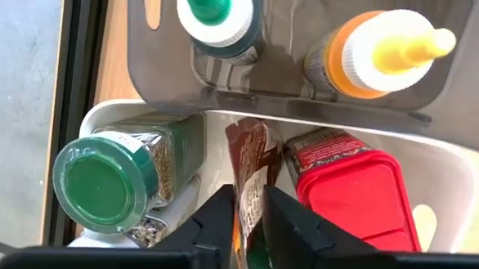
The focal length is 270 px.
Say which of the green-capped jar at pixel (109, 184) and the white bin at pixel (440, 177) is closer to the gripper's fingertips. Between the green-capped jar at pixel (109, 184) and the white bin at pixel (440, 177), my fingertips are closest to the green-capped jar.
What lateral correction lines the TCP up with the red-lidded box at pixel (351, 192)? The off-center distance of the red-lidded box at pixel (351, 192) from the gripper centerline is 49 mm to the right.
If we only count the gripper's forward direction, how far is the red-lidded box at pixel (351, 192) from the fingertips? The red-lidded box at pixel (351, 192) lies ahead of the gripper tips, along the gripper axis, by 10 mm.
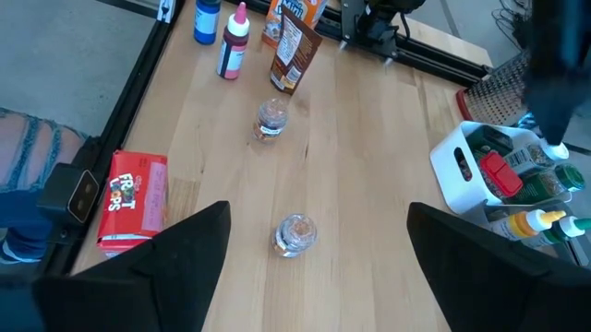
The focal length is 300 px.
What lateral correction lines the TCP up with the red cereal box at pixel (132, 200)? The off-center distance of the red cereal box at pixel (132, 200) from the gripper centerline is 127 mm to the left.
If we only count the gripper's forward direction, how far is the red cereal box at pixel (132, 200) from the fingertips? The red cereal box at pixel (132, 200) lies ahead of the gripper tips, along the gripper axis, by 96 mm.
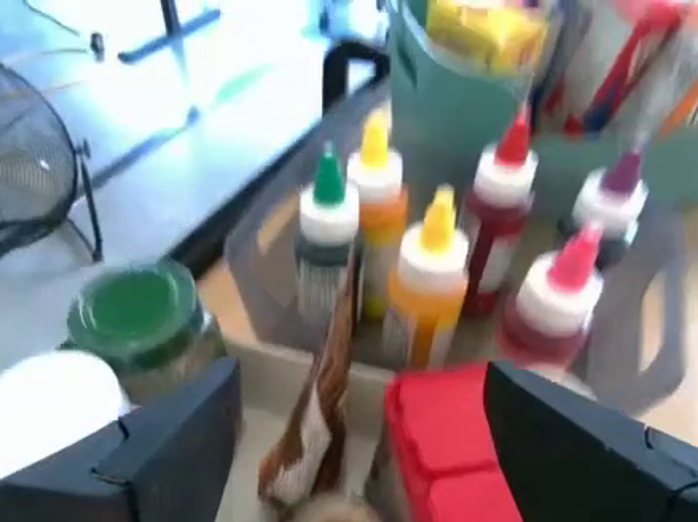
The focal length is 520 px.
What lateral correction lines the TCP up with the brown packet at pixel (317, 390)? The off-center distance of the brown packet at pixel (317, 390) from the gripper centerline is 9 mm to the left.
If we only count the gripper's forward direction, how far is the brown packet at pixel (317, 390) from the fingertips? The brown packet at pixel (317, 390) lies ahead of the gripper tips, along the gripper axis, by 73 mm.
